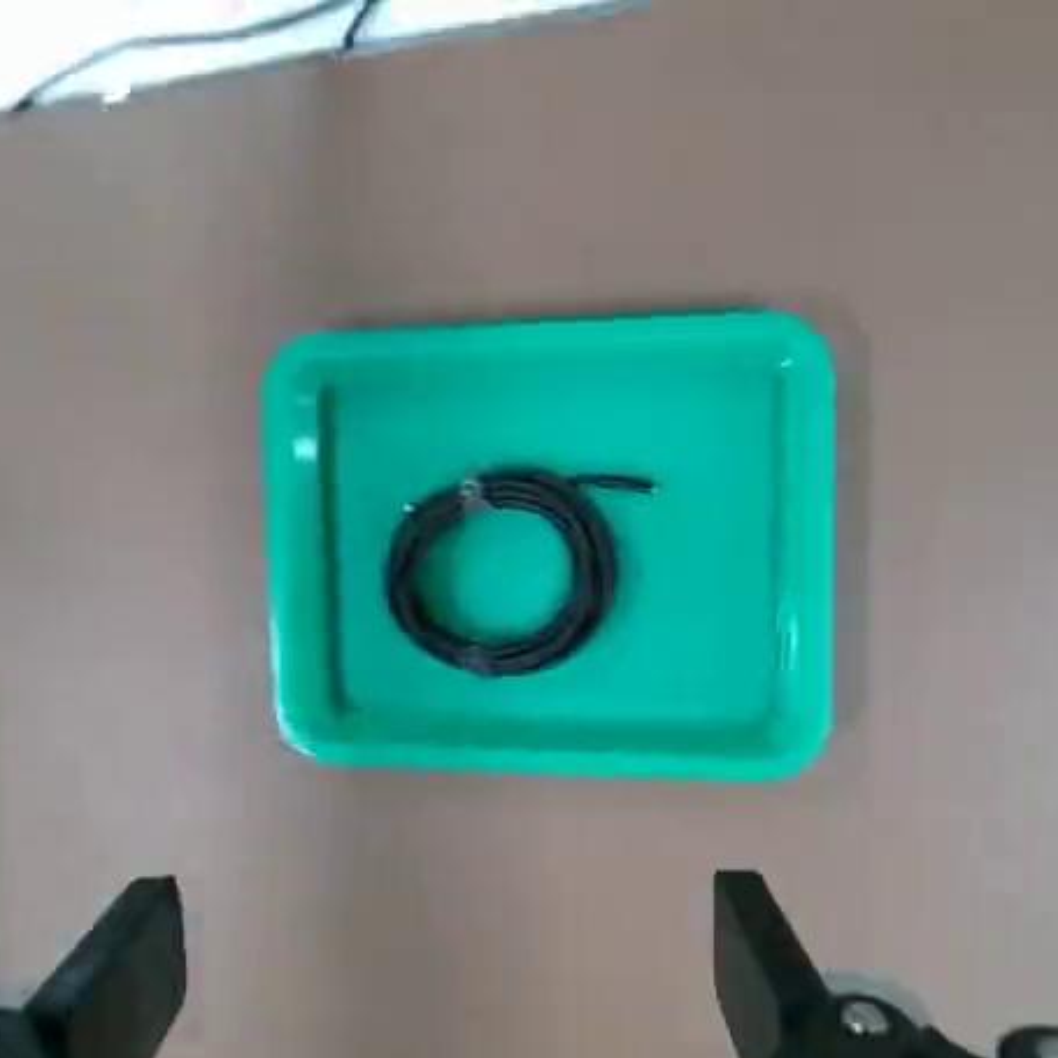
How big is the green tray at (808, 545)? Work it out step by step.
True size ≈ 34.0 cm
Edge pixels: (266, 546), (835, 546)
Size in the image = 835 − 266 = 569 px
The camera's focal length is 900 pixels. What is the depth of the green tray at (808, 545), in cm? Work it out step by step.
Distance from the camera = focal length × true size / size in the image = 900 × 34.0 / 569 = 53.8 cm
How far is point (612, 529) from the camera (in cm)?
54.6
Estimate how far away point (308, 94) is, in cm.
55.8
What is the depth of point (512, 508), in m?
0.54
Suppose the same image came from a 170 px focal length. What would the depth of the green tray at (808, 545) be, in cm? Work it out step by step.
Distance from the camera = focal length × true size / size in the image = 170 × 34.0 / 569 = 10.2 cm
